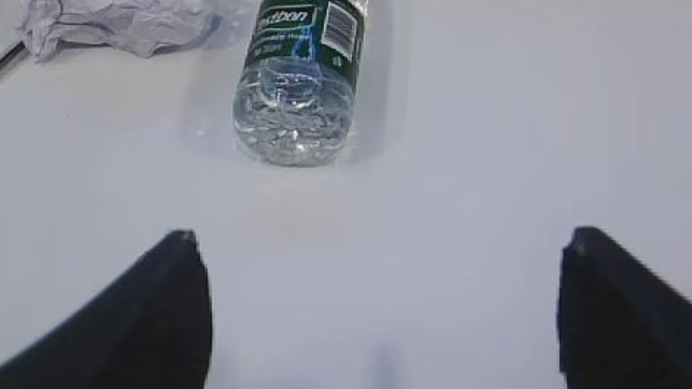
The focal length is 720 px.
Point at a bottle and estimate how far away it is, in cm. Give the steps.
Pixel: (293, 100)
Edges: (254, 34), (360, 50)
Apparent size = sqrt((360 - 254)^2 + (50 - 34)^2) = 107 px
True size: about 5.7 cm
Distance from the camera = focal length * true size / apparent size = 720 * 5.7 / 107 = 38.4 cm
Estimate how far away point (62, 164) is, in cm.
39.1
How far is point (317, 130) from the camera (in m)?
0.36
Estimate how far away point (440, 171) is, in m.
0.39
